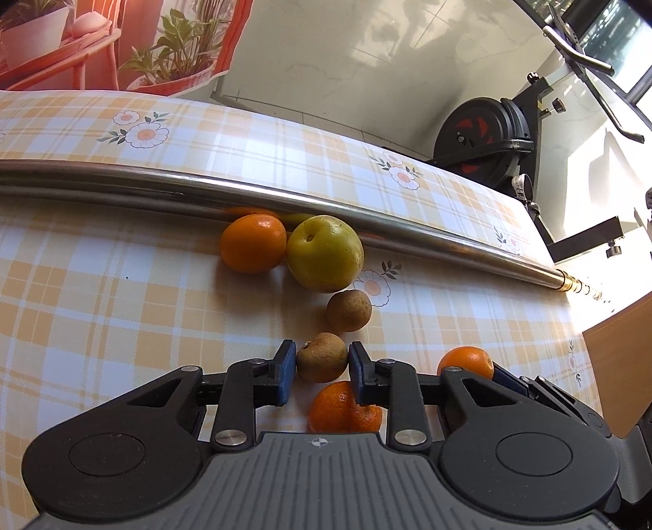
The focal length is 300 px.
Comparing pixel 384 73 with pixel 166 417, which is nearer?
pixel 166 417

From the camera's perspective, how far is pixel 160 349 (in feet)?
0.468

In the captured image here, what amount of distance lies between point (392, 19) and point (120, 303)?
1.280m

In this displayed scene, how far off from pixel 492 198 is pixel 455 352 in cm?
34.5

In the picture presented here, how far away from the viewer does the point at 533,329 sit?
284mm

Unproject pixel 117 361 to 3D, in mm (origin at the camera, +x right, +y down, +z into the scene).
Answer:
(-106, 44, 128)

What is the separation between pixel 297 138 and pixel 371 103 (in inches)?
44.76

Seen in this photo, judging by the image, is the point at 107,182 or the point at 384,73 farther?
the point at 384,73

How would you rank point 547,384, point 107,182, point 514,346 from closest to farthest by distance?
point 107,182, point 547,384, point 514,346

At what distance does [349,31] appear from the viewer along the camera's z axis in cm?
88.7

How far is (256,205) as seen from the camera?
18.5 centimetres

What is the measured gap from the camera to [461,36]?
0.873 m

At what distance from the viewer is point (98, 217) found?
15.8 centimetres

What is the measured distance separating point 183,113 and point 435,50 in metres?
1.223

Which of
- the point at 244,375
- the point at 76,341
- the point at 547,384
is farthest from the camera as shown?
the point at 547,384

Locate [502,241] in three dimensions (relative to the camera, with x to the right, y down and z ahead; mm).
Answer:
(238, -45, 348)

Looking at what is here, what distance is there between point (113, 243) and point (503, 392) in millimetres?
207

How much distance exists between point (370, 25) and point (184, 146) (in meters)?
1.113

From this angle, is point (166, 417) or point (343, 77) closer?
point (166, 417)

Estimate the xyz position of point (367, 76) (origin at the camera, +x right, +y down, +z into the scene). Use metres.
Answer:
(0.195, -0.838, 1.075)

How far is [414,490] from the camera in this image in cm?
4.4

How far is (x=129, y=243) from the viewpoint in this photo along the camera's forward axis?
16.1 cm

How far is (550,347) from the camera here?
0.285 m
